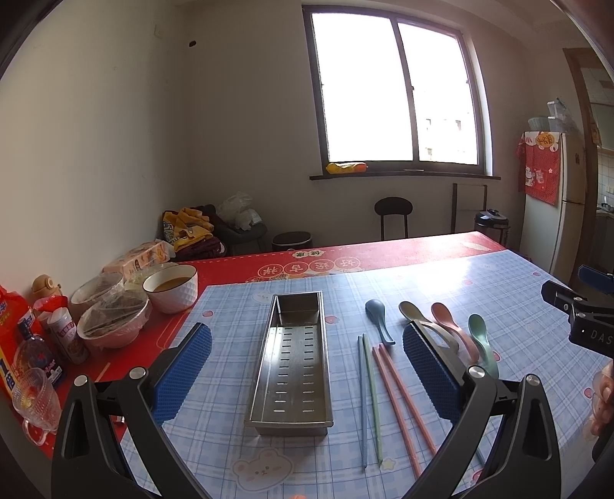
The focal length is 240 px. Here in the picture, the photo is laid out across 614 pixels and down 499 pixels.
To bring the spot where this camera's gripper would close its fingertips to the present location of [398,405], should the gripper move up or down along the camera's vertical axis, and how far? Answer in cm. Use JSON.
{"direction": "down", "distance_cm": 15.5}

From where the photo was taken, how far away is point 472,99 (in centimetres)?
126.5

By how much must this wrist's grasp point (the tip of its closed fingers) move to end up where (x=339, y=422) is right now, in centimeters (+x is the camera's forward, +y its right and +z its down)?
(10.1, 4.2, 16.7)

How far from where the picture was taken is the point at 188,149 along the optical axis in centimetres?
127.9

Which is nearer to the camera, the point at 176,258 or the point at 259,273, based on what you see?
the point at 259,273

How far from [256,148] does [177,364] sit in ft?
4.73

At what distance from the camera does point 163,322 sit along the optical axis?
455 mm

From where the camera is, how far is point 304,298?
455mm

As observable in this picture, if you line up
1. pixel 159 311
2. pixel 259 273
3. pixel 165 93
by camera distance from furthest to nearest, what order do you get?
pixel 165 93 → pixel 259 273 → pixel 159 311

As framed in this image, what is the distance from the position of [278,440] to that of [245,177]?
54.77 inches

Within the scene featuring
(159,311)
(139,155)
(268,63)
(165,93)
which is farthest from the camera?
(268,63)

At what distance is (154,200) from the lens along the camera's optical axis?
95.4cm

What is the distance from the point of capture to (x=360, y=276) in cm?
57.7

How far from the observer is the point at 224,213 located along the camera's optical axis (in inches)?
48.27

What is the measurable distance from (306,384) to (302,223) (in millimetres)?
1240

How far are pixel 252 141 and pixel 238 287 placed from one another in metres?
1.06

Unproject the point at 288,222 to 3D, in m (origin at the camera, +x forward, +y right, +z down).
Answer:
(1.468, -0.107, -0.208)

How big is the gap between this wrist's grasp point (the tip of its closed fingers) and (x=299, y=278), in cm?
47.6

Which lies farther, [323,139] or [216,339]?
[323,139]

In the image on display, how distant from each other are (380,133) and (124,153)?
1.52 metres

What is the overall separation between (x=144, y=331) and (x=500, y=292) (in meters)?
0.82

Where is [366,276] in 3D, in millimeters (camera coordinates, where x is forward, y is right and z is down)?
(574, 153, 53)

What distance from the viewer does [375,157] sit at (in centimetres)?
148.0

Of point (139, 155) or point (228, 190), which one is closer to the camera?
point (139, 155)

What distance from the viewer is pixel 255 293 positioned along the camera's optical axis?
1.799 feet

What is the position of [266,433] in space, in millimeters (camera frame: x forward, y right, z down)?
(218, -45, 210)

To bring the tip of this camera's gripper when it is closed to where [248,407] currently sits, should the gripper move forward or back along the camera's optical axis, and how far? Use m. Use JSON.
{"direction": "forward", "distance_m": 0.093}
